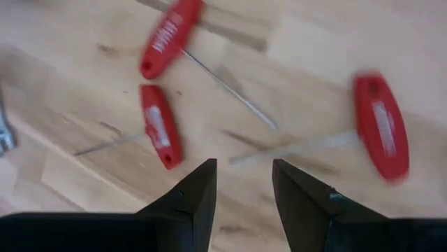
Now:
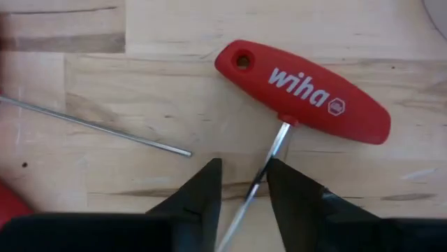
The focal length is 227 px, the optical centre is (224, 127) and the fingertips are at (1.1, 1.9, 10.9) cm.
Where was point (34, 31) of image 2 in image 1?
[218, 22]
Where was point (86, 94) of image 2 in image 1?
[231, 68]
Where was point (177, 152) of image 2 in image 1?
[267, 122]
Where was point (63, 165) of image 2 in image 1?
[201, 102]
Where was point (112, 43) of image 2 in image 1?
[257, 43]
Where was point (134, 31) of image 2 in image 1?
[278, 44]
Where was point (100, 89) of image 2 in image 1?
[240, 68]
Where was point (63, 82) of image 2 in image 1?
[222, 57]
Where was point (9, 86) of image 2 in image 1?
[190, 47]
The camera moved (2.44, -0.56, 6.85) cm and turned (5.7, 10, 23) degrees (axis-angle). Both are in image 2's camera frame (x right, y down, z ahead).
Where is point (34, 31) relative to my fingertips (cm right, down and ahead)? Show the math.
In image 1: (218, 22)
Lens distortion: small
Corrected for the turn = (218, 22) rotated by (-5.7, -10, -23) degrees = (143, 63)
Shift in x = 143 − 34 = 109 px
Pixels from centre = 143 − 224 = -81 px
Depth = (focal length × move right − pixels from centre × move ahead) / shift = (227 × 2.44 − (-81) × 6.85) / 109 = (553.88 − (-554.85)) / 109 = 1108.73 / 109 = 10.2 cm
Right of the camera = (x − centre x) × depth / focal length = (34 − 224) × 10.2 / 227 = -8.5 cm
Down from the camera = (y − centre y) × depth / focal length = (31 − 127) × 10.2 / 227 = -4.3 cm
Offset = (right, down, depth) − fingertips = (-8.5, -4.3, 10.2) − (1.1, 1.9, 10.9) = (-9.6, -6.2, -0.7) cm
Would the fingertips close on that exact spot? no
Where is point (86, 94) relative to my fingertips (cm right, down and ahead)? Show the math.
In image 1: (231, 68)
Lens distortion: small
Corrected for the turn = (231, 68) rotated by (-5.7, -10, -23) degrees = (173, 100)
Shift in x = 173 − 86 = 87 px
Pixels from centre = 173 − 224 = -51 px
Depth = (focal length × move right − pixels from centre × move ahead) / shift = (227 × 2.44 − (-51) × 6.85) / 87 = (553.88 − (-349.35)) / 87 = 903.23 / 87 = 10.4 cm
Right of the camera = (x − centre x) × depth / focal length = (86 − 224) × 10.4 / 227 = -6.3 cm
Down from the camera = (y − centre y) × depth / focal length = (94 − 127) × 10.4 / 227 = -1.5 cm
Offset = (right, down, depth) − fingertips = (-6.3, -1.5, 10.4) − (1.1, 1.9, 10.9) = (-7.4, -3.4, -0.5) cm
Would the fingertips close on that exact spot? no
